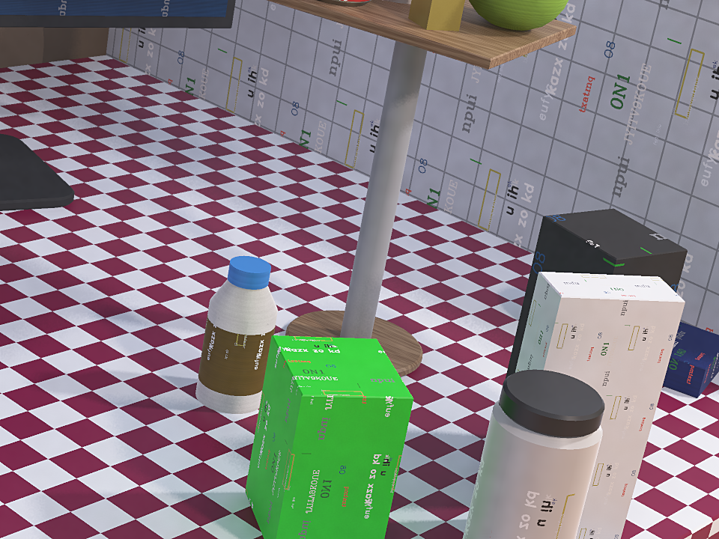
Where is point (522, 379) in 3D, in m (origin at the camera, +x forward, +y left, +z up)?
(1.040, -0.100, -0.068)

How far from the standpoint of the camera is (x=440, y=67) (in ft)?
5.48

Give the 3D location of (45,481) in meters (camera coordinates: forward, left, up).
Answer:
(1.106, 0.206, -0.139)

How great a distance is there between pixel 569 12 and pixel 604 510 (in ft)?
1.91

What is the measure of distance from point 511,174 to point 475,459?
0.47 m

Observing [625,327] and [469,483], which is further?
[469,483]

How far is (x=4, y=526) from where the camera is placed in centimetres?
104.9

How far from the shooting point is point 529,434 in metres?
1.01

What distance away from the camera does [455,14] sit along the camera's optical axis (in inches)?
47.51

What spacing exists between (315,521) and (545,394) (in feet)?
0.55

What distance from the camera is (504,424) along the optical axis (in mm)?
1021

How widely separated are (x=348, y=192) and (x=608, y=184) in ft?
0.92

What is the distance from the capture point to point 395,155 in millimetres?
1296

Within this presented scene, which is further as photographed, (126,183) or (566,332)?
(126,183)

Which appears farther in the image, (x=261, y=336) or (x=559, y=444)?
(x=261, y=336)

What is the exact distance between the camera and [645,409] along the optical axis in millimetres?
1112

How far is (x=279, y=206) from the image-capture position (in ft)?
5.37

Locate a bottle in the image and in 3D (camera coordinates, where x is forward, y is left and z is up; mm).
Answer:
[237,339], at (1211, 87, -50)
